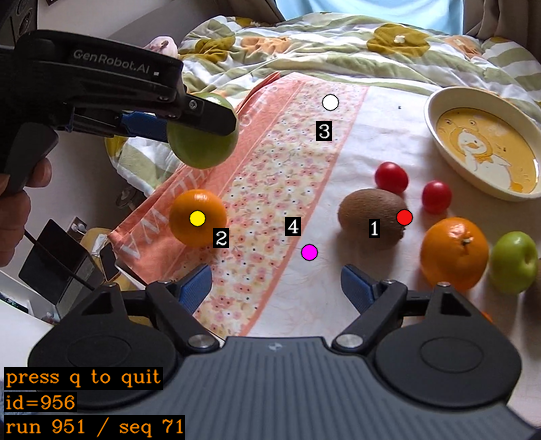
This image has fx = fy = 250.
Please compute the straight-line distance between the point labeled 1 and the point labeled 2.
Around 18.6 centimetres, point to point.
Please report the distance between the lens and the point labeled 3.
About 35.0 centimetres from the camera.
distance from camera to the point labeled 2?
It's 23.5 centimetres away.
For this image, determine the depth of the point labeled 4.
The camera is 22.7 centimetres from the point labeled 4.
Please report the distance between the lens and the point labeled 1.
Maybe 18.5 centimetres.
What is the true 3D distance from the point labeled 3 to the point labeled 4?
Roughly 24.1 centimetres in a straight line.
